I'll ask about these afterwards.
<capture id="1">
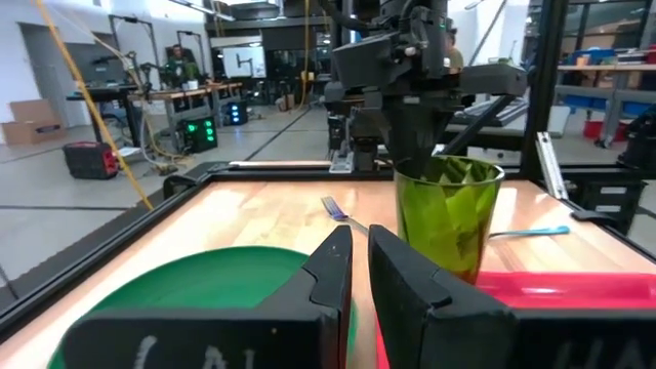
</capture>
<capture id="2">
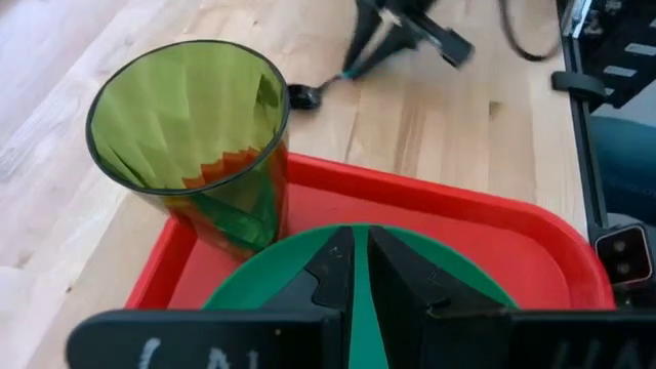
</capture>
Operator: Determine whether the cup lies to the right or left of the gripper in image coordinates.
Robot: left
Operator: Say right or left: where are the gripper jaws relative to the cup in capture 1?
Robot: left
